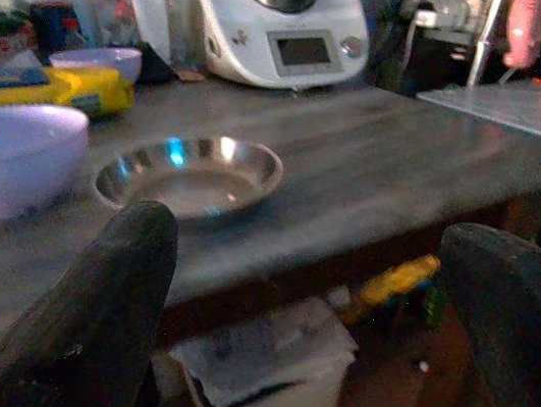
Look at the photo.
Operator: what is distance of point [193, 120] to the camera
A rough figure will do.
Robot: Along the camera's viewing axis, point [193, 120] is 55 centimetres out.
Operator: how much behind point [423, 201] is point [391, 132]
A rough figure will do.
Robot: Relative to point [423, 201], point [391, 132] is further back by 16 centimetres.
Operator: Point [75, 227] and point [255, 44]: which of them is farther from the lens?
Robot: Out of point [75, 227] and point [255, 44], the one further from the camera is point [255, 44].
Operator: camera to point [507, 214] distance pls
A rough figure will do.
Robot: Point [507, 214] sits 41 centimetres from the camera.
